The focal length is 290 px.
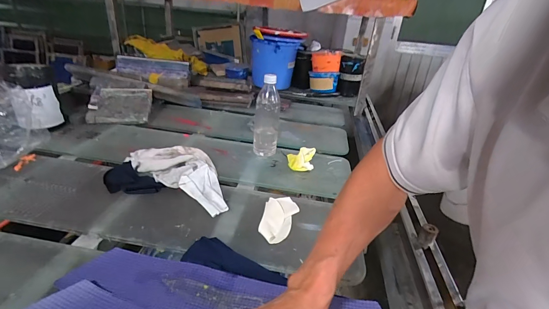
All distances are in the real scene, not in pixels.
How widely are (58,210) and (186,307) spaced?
316mm

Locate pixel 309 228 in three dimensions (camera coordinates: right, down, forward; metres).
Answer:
(0.063, 0.134, 0.533)

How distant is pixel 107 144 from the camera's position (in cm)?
71.3

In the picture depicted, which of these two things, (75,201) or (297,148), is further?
(297,148)

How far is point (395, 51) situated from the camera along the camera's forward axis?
2.10 meters

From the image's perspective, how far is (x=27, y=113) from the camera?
71.7cm

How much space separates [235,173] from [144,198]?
20.3 cm

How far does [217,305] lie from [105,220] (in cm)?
26.2

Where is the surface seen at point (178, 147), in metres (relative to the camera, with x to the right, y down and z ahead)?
(-0.218, -0.015, 0.672)

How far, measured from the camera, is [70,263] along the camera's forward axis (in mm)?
428

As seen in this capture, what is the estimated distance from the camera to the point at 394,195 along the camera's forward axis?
0.36m

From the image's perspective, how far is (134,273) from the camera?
417 mm

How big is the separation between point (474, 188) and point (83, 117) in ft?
3.10

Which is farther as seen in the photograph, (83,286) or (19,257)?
(19,257)

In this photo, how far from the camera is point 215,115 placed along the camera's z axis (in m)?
0.99

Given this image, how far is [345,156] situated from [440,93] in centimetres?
54.1

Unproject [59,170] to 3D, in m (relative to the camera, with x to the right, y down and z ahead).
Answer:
(-0.460, 0.035, 0.631)

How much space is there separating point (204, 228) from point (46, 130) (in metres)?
0.54

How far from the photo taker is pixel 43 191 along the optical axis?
0.57 metres

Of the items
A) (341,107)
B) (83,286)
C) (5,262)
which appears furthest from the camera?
(341,107)

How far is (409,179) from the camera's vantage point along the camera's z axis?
1.064 feet

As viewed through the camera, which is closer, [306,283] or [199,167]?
[306,283]

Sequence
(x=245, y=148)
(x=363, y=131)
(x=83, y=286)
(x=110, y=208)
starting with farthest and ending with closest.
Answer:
(x=363, y=131), (x=245, y=148), (x=110, y=208), (x=83, y=286)
